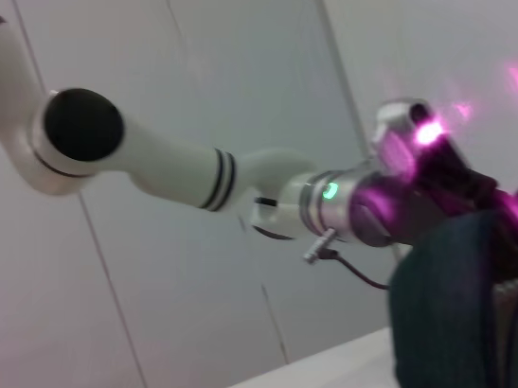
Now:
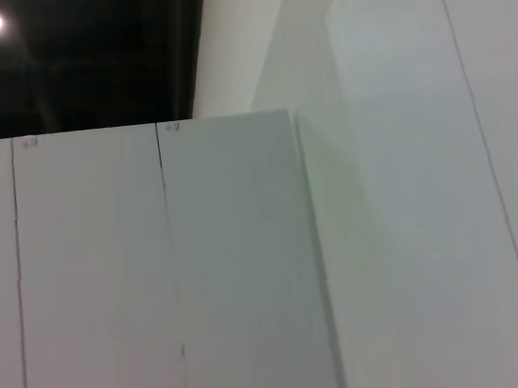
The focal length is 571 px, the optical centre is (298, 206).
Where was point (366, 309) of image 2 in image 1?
[385, 69]
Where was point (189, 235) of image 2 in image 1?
[198, 29]
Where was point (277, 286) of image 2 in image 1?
[292, 68]
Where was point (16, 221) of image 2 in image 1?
[25, 37]
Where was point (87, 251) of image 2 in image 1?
[102, 57]
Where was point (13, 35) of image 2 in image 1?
out of view
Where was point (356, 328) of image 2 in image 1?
[375, 92]
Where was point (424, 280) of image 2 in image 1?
[445, 17]
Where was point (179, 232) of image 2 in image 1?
[187, 27]
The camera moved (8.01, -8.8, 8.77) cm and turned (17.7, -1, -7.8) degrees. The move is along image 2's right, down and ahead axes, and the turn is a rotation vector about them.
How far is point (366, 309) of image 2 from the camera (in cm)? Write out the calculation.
Match in image 1: (385, 69)
Lens distortion: small
Without the rotation = (385, 69) rotated by (-17.7, 1, 7.8) degrees = (399, 261)
Disparity in y = 261 - 309 = -48 px
Pixels from centre = 261 - 206 = 55 px
Depth = (focal length × move down - pixels from centre × move ahead) / disparity = (571 × (-8.8) - 55 × 8.77) / (-48) = (-5024.8 - 482.35) / (-48) = -5507.15 / (-48) = 114.7 cm
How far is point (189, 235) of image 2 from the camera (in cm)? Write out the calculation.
Match in image 1: (198, 29)
Lens distortion: small
Without the rotation = (198, 29) rotated by (-17.7, 1, 7.8) degrees = (225, 200)
Disparity in x = 225 - 189 = 36 px
Pixels from centre = 225 - 298 = -73 px
Depth = (focal length × move right - pixels from centre × move ahead) / disparity = (571 × 8.01 - (-73) × 8.77) / 36 = (4573.71 - (-640.21)) / 36 = 5213.92 / 36 = 144.8 cm
